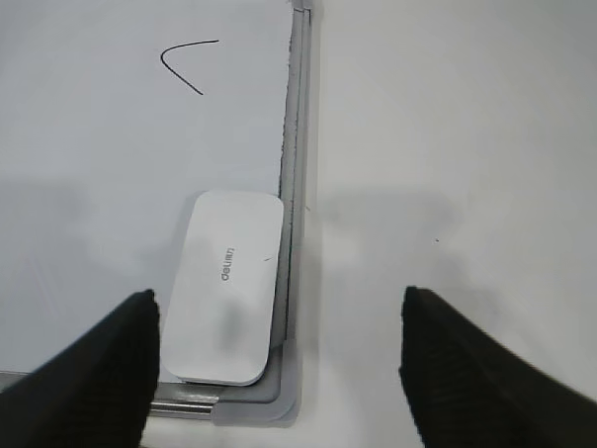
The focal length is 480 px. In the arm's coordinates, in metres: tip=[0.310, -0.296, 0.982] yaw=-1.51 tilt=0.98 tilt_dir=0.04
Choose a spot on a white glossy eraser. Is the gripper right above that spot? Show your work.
White glossy eraser: at (215, 335)
Going straight down, the gripper lands at: (264, 436)
Gap right in the image ≈ -0.028 m
Gap up in the image ≈ 0.047 m
Image right, in the arm's axes = (cos(yaw), sin(yaw)) = (cos(-1.51), sin(-1.51)) = (0.061, -0.998)
Image up, in the arm's axes = (-sin(yaw), cos(yaw)) = (0.998, 0.061)
Move = gap right · image right + gap up · image up = -0.028 · (0.061, -0.998) + 0.047 · (0.998, 0.061) = (0.045, 0.031) m
Target = tip + move = (0.310, -0.296) + (0.045, 0.031) = (0.355, -0.265) m
Length of the move = √(0.045² + 0.031²) = 0.055 m
Lined up (within 0.02 m)? 0.055 ≥ 0.02, so no
